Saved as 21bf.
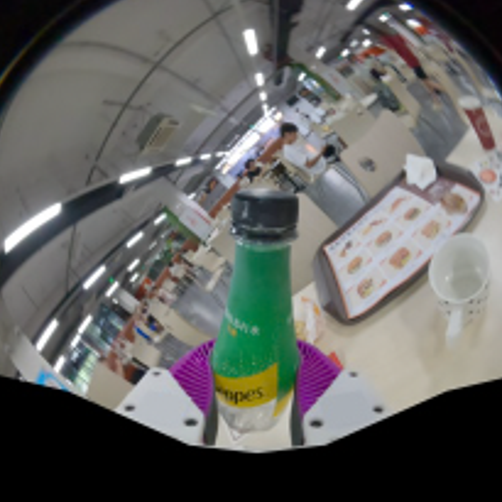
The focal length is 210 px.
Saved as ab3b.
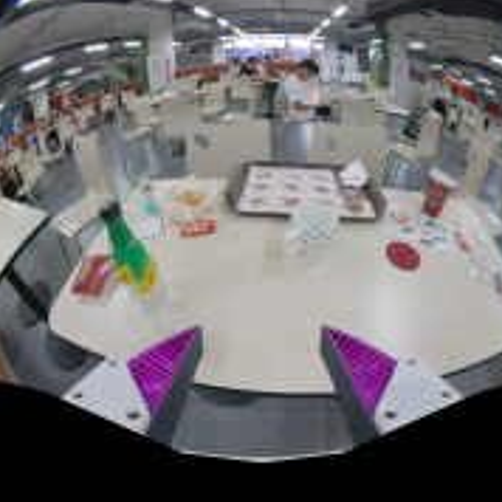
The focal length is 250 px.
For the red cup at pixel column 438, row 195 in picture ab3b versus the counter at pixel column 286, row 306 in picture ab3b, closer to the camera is the counter.
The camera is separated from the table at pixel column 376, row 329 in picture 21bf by 274 millimetres.
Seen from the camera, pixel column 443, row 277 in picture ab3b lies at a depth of 417 millimetres.
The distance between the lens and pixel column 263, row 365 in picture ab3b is 336 millimetres.
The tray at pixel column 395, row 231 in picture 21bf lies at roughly 359 millimetres from the camera.
